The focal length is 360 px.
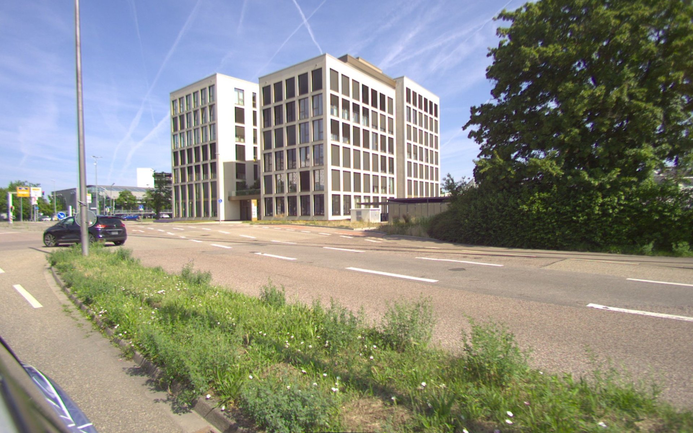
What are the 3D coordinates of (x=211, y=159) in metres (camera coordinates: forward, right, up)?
(68.13, -24.55, 10.30)

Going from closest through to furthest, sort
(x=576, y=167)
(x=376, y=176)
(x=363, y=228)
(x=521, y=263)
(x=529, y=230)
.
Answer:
(x=521, y=263) → (x=576, y=167) → (x=529, y=230) → (x=363, y=228) → (x=376, y=176)

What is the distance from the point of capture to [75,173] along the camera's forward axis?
38.7 ft

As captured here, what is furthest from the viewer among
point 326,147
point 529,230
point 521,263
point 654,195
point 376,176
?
point 376,176

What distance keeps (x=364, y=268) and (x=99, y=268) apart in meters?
6.76

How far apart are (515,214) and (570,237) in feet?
7.78

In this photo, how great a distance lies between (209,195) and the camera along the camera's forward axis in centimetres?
6828

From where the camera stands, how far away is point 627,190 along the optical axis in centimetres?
1379

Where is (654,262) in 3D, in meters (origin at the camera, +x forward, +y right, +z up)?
(11.01, 9.57, -1.39)

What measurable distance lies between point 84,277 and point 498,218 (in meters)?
16.2

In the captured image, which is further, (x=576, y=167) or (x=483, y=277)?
(x=576, y=167)

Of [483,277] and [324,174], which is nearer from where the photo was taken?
[483,277]

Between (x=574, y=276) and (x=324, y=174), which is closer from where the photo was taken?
(x=574, y=276)

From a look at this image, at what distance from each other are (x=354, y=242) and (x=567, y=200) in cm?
1028

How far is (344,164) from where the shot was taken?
54.2m

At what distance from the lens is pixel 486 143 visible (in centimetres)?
2301

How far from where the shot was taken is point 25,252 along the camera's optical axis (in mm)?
16302

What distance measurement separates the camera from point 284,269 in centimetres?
994

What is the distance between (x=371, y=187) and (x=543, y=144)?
4315 centimetres

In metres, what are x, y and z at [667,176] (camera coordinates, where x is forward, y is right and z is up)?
(13.27, 12.01, 1.39)

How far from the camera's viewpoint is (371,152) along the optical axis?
196 feet

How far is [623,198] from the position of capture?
13852 millimetres

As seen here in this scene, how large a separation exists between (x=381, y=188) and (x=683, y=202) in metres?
50.6
